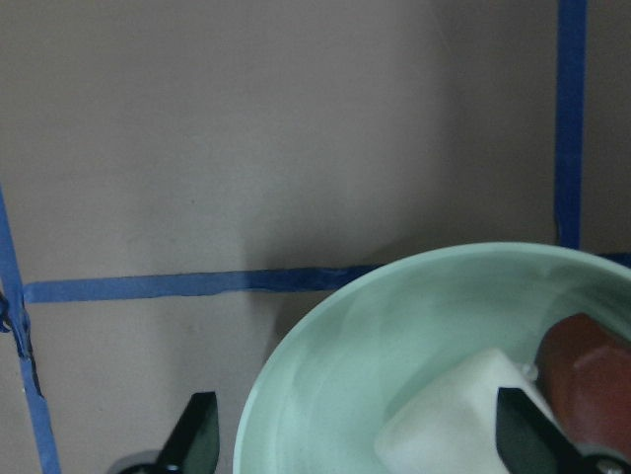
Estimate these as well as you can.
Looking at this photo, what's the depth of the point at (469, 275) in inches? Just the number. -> 6.8
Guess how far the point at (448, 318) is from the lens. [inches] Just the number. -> 7.3
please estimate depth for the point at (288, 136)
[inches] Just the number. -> 7.2
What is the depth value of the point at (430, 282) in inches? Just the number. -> 6.9
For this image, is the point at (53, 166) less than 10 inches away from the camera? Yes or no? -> Yes.
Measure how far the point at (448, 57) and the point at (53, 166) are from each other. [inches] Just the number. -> 6.5
